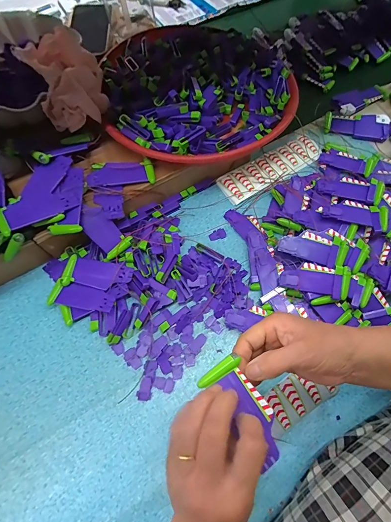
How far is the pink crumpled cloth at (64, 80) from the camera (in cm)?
40.1
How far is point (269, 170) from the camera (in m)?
0.501
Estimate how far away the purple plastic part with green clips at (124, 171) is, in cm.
40.7
